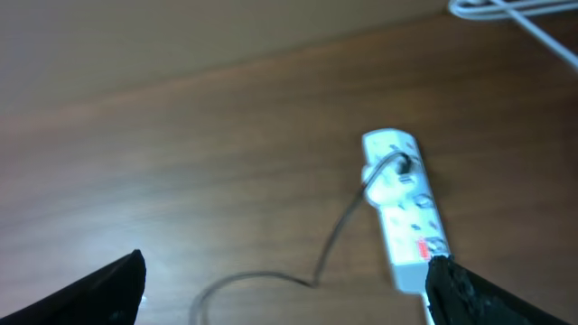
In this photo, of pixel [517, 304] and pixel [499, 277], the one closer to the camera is pixel [517, 304].
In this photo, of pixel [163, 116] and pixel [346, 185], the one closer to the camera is pixel [346, 185].
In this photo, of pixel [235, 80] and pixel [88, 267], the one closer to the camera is pixel [88, 267].
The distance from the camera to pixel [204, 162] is 472 mm.
